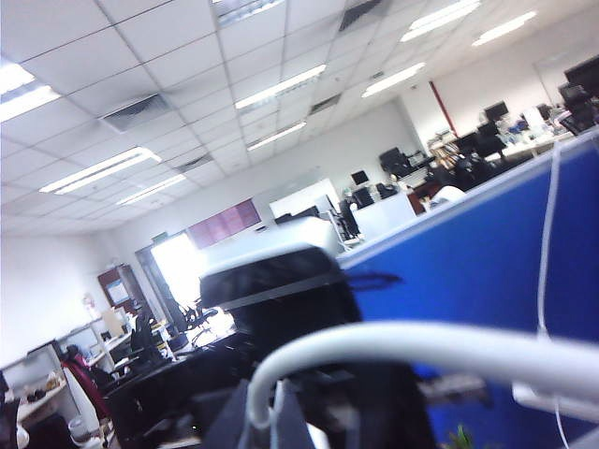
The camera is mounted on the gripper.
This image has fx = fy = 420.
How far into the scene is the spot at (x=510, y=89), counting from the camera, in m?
6.188 m
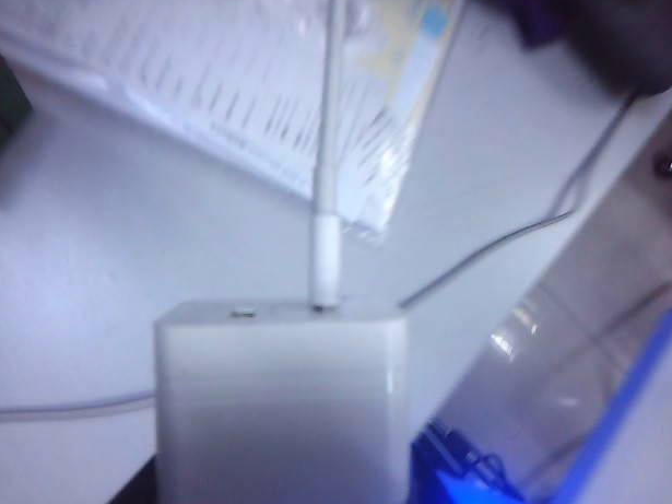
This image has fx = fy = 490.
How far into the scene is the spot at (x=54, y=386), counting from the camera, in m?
0.249 m
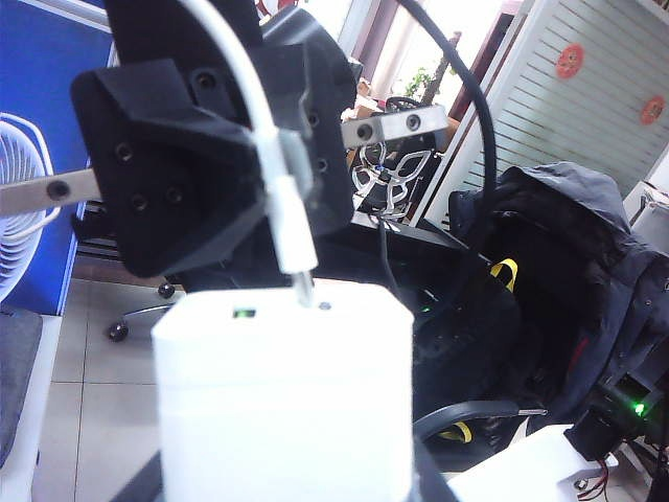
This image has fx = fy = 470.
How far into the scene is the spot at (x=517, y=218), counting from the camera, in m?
1.098 m
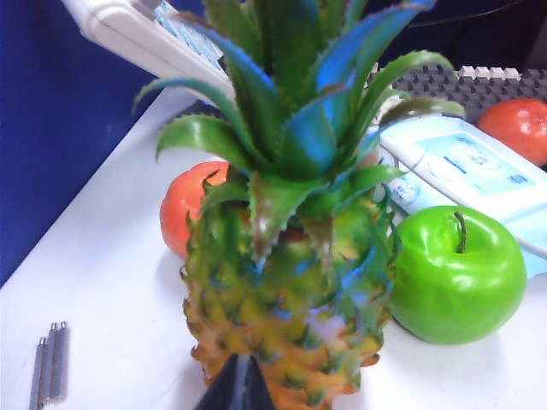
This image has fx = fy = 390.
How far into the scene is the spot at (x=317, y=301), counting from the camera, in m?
0.143 m
